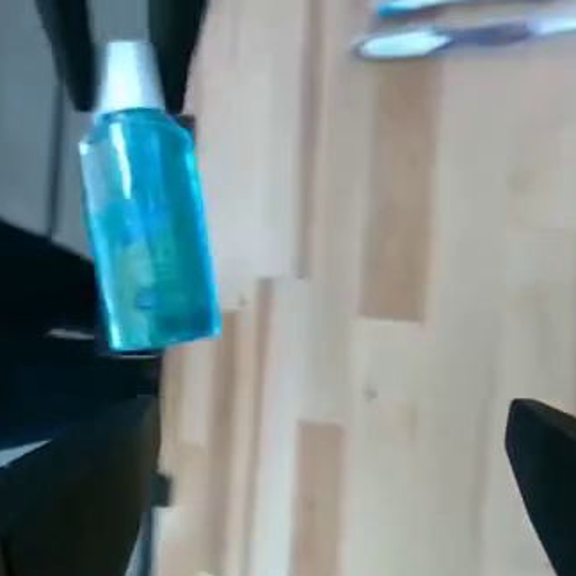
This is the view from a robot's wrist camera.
- how much further does the gripper need to advance to be level with the small blue bottle at (x=146, y=224)
Give it in meters.
- 0.071 m or so.
- What is the Euclidean distance from the gripper fingertips to the white cap at (x=127, y=73), in meters?
- My estimate: 0.117 m.
- How far left or right of the fingertips is the small blue bottle at (x=146, y=224), in meters?
- I'd say 0.049 m left.
- In the eye-in-hand camera, how far vertically is the small blue bottle at (x=146, y=224) from the gripper's approach line, in meters?
- A correction of 0.023 m up.
